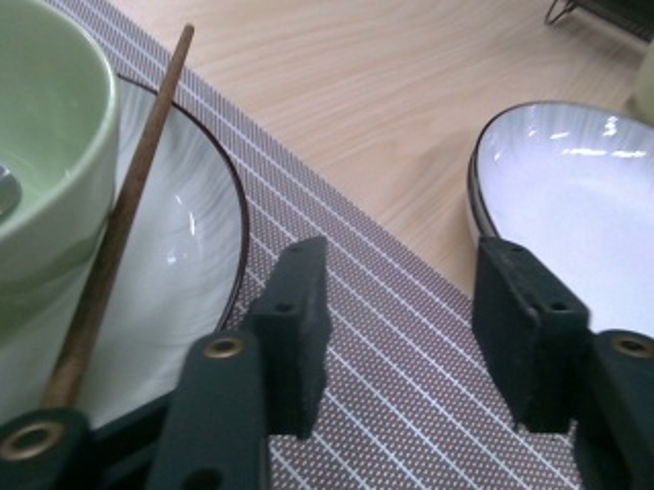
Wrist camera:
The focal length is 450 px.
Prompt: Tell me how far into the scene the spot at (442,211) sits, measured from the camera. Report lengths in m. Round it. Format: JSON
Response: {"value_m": 0.22}

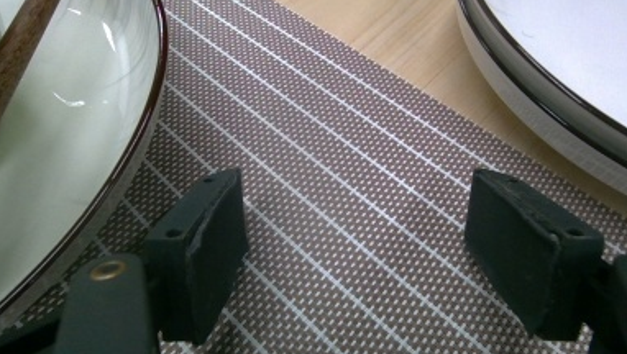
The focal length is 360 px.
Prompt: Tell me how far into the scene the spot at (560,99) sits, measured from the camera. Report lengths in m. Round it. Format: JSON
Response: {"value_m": 0.09}

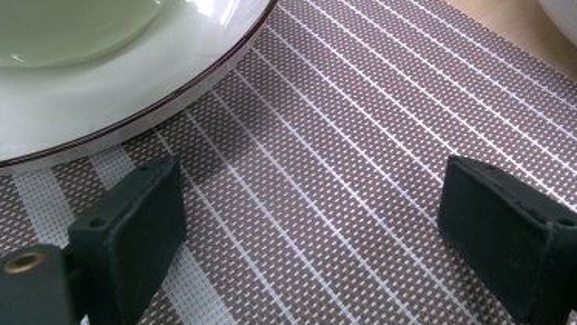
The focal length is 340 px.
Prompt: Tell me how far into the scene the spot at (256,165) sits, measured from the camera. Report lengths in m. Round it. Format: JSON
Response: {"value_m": 0.11}

